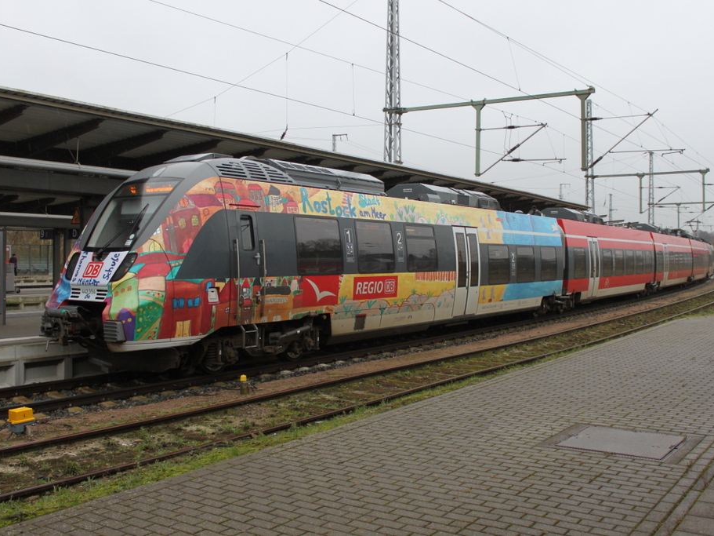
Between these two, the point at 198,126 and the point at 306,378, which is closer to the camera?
the point at 306,378

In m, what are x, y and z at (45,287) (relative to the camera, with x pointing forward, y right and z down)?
(32.07, -15.62, 0.98)

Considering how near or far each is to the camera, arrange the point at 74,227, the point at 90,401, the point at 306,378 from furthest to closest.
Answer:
1. the point at 74,227
2. the point at 306,378
3. the point at 90,401

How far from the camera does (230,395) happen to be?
9209mm

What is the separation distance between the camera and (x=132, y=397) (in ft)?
29.9

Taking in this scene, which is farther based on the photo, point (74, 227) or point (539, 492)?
point (74, 227)

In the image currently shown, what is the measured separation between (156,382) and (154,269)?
209cm

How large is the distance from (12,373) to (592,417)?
8.73 metres

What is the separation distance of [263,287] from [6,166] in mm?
6545

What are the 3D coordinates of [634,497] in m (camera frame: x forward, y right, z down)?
(4.66, 2.07, 1.70)

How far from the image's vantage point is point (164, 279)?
899 centimetres

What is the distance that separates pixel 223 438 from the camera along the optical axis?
6957 mm

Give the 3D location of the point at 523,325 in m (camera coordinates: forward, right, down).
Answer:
(18.64, 4.96, 1.70)

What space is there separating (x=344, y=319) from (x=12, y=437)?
611cm

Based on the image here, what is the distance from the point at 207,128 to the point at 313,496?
9570 millimetres

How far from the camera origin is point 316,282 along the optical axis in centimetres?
1118

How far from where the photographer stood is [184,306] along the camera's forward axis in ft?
30.2

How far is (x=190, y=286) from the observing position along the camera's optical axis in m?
9.27

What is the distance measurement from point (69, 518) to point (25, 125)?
10.1m

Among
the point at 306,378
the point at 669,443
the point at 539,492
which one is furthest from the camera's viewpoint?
the point at 306,378

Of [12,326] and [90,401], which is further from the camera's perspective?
[12,326]

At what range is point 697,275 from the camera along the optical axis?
43.3 metres

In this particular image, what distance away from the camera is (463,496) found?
4795mm
